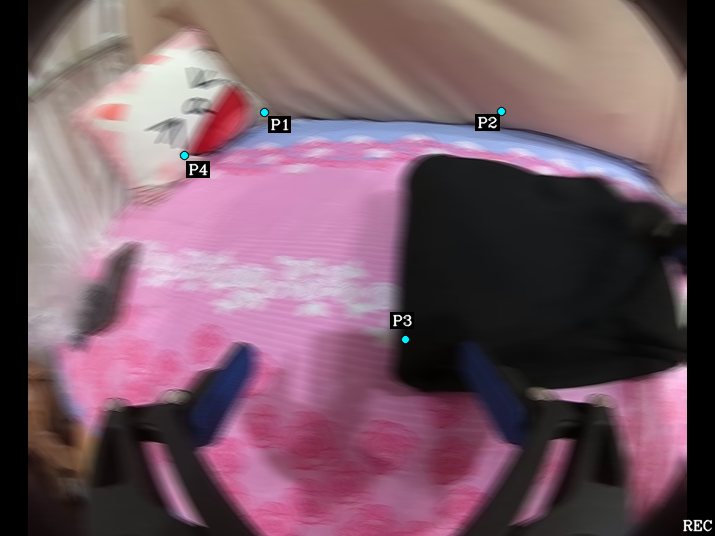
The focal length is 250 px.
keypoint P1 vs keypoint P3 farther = keypoint P1
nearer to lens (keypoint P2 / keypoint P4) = keypoint P2
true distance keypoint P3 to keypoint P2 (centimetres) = 45
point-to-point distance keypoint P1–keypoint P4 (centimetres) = 23
